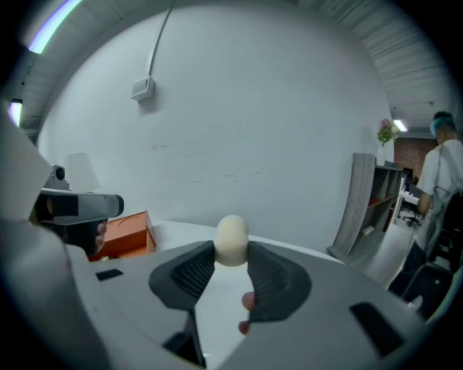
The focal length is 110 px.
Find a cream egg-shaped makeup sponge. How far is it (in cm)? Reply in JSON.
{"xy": [232, 236], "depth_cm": 8.7}
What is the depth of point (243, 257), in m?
0.082
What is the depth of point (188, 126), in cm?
35.6
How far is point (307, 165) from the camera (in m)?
0.408
